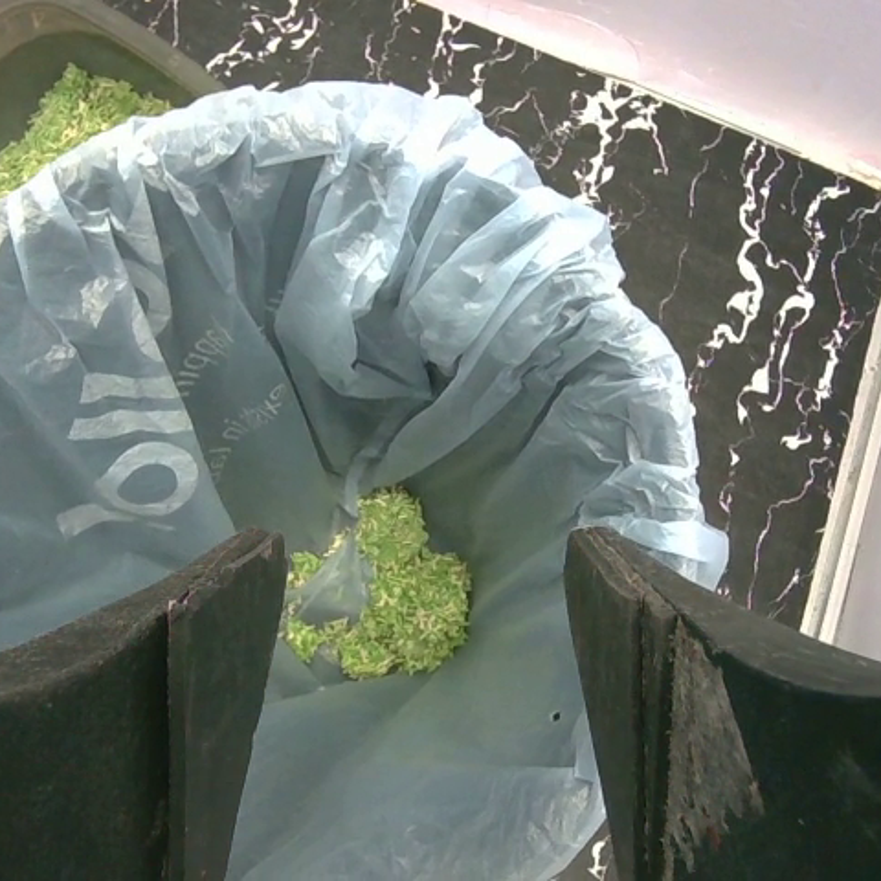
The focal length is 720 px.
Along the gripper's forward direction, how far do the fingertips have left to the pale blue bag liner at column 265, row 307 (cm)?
approximately 13.8 cm
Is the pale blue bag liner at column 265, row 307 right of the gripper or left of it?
left
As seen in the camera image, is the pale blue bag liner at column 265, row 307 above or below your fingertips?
above
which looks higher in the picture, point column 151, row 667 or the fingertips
the fingertips
